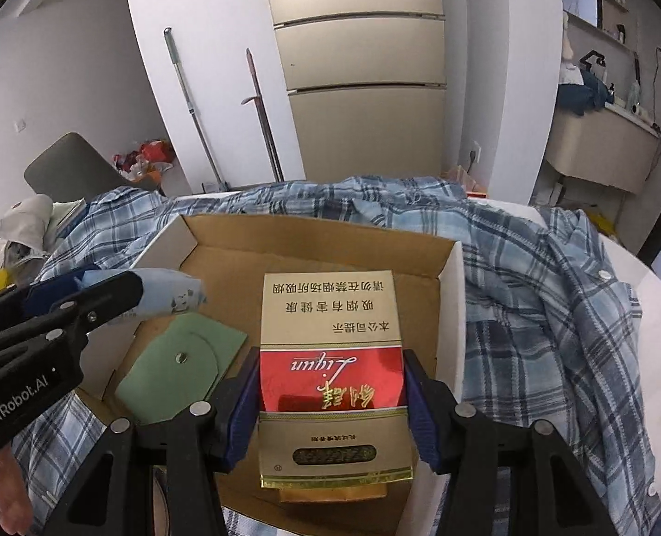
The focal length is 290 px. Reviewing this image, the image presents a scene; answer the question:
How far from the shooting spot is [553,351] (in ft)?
0.457

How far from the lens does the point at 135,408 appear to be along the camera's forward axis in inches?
5.66

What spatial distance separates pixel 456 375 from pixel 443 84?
93.8cm

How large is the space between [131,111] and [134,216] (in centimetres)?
311.2

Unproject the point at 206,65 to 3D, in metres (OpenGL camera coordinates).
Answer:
(-0.646, 1.077, -1.109)

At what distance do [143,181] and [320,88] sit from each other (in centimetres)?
87.9

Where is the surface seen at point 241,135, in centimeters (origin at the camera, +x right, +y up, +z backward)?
(-50.2, 75.8, -144.0)

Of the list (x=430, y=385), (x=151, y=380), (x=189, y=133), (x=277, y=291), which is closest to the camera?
(x=430, y=385)

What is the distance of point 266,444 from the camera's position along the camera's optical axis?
8.8 centimetres

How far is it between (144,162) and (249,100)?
1805 millimetres

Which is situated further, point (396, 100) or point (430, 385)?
point (396, 100)

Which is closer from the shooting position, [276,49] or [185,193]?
[276,49]

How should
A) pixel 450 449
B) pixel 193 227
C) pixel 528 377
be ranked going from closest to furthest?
pixel 450 449 < pixel 528 377 < pixel 193 227

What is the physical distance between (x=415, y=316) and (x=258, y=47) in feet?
4.811

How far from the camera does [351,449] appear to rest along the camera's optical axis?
0.087m

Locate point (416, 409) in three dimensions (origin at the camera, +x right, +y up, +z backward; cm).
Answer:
(2.9, -4.7, -8.4)

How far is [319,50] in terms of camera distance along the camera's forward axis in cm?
69.7

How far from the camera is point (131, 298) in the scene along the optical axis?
0.382 feet

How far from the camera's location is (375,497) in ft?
0.319

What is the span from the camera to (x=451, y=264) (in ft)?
0.570

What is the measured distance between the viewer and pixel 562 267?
0.503 ft

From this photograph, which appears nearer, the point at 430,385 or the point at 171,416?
the point at 430,385

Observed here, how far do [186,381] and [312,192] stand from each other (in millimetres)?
190
